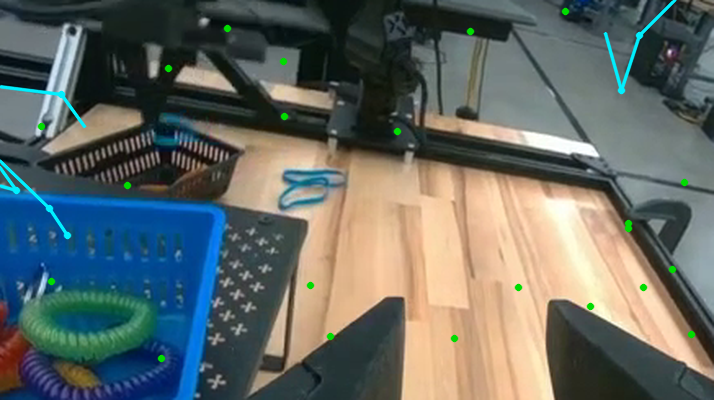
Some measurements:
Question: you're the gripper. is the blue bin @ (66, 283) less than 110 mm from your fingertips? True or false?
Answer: false

